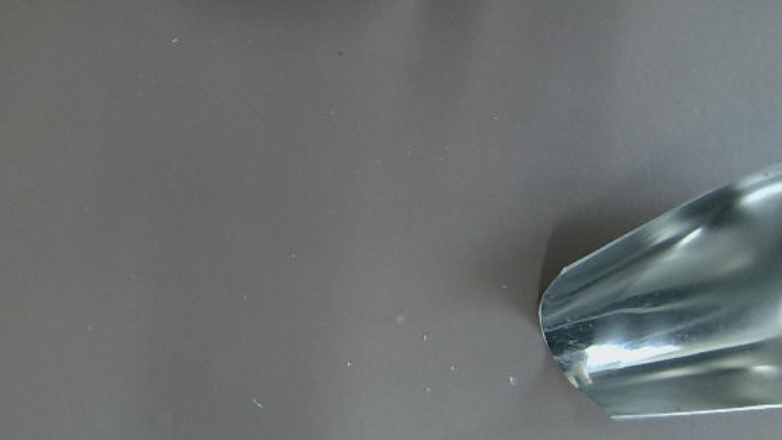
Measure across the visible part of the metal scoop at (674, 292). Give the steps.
Real span ≈ 8.9 cm
Edges: (667, 211), (685, 415)
Apparent span = sqrt((685 - 667)^2 + (415 - 211)^2) = 205 px
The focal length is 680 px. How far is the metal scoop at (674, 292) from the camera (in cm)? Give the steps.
Depth = focal length * real span / apparent span = 680 * 8.9 / 205 = 29.5 cm
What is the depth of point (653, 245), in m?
0.284
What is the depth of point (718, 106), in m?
0.306
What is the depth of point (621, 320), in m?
0.294
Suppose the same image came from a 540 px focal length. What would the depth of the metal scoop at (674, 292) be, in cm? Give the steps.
Depth = focal length * real span / apparent span = 540 * 8.9 / 205 = 23.4 cm
